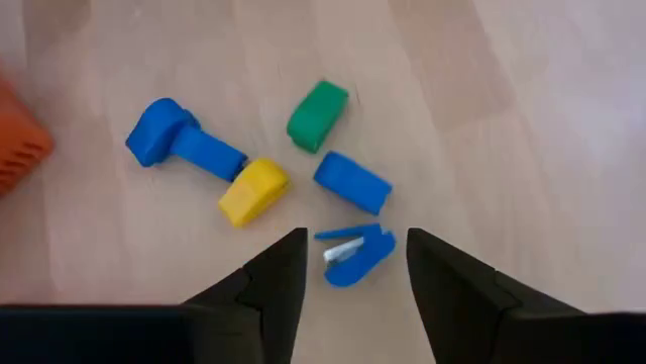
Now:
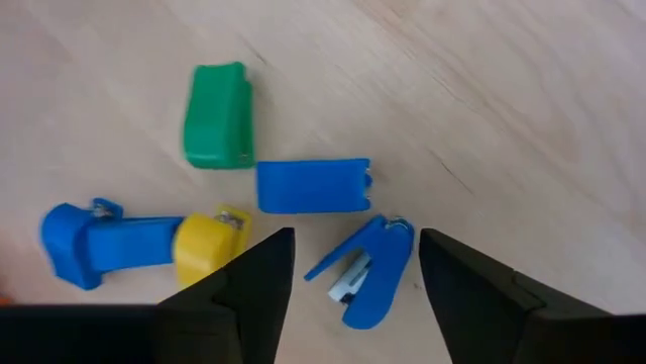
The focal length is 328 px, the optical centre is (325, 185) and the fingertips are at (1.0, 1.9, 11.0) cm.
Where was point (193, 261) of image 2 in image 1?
[249, 186]
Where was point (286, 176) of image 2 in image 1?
[342, 168]
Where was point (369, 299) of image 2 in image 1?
[352, 267]
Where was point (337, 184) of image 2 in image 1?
[369, 189]
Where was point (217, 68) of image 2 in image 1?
[333, 87]
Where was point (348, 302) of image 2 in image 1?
[333, 265]
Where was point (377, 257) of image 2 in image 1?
[367, 245]
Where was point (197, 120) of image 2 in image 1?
[307, 109]
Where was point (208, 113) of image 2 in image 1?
[315, 109]
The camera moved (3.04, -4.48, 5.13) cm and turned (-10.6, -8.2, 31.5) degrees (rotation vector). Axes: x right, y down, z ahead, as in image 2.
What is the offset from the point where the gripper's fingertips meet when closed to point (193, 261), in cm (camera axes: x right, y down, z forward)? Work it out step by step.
In image 1: (249, 186)
Lens distortion: small
Corrected for the turn = (249, 186) rotated by (10.6, 8.2, -31.5) degrees = (290, 155)
Shift in y = 155 - 261 = -106 px
Pixels from centre = 155 - 185 = -30 px
Depth = (focal length · move down - pixels from centre · move ahead) / shift = (328 · (-4.48) - (-30) · 5.13) / (-106) = (-1469.44 - (-153.9)) / (-106) = -1315.54 / (-106) = 12.4 cm
Right of the camera = (x - centre x) · depth / focal length = (193 - 325) · 12.4 / 328 = -5.0 cm
Down from the camera = (y - centre y) · depth / focal length = (261 - 185) · 12.4 / 328 = 2.9 cm
Offset = (right, down, depth) - fingertips = (-5.0, 2.9, 12.4) - (1.0, 1.9, 11.0) = (-6.0, 1.0, 1.4) cm
If I closed now, would that point be between the fingertips? no
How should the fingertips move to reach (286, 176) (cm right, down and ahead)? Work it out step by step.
In image 1: (342, 168)
Lens distortion: small
Corrected for the turn = (342, 168) rotated by (10.6, 8.2, -31.5) degrees = (360, 88)
Shift in y = 88 - 176 = -88 px
Pixels from centre = 88 - 185 = -97 px
Depth = (focal length · move down - pixels from centre · move ahead) / shift = (328 · (-4.48) - (-97) · 5.13) / (-88) = (-1469.44 - (-497.61)) / (-88) = -971.83 / (-88) = 11.0 cm
Right of the camera = (x - centre x) · depth / focal length = (286 - 325) · 11.0 / 328 = -1.3 cm
Down from the camera = (y - centre y) · depth / focal length = (176 - 185) · 11.0 / 328 = -0.3 cm
Offset = (right, down, depth) - fingertips = (-1.3, -0.3, 11.0) - (1.0, 1.9, 11.0) = (-2.3, -2.2, 0.0) cm
If I closed now, would that point be between the fingertips? no
